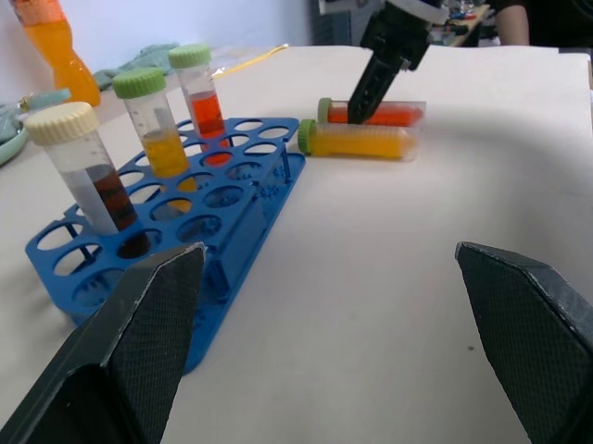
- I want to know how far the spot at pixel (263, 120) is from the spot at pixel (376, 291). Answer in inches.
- About 8.4 inches.
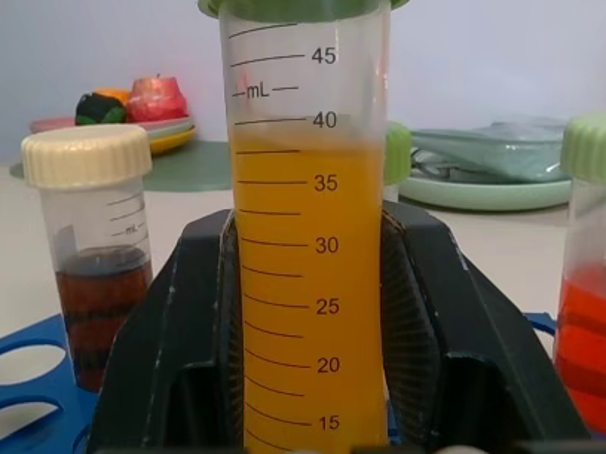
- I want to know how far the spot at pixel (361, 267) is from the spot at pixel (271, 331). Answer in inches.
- About 0.7 inches.
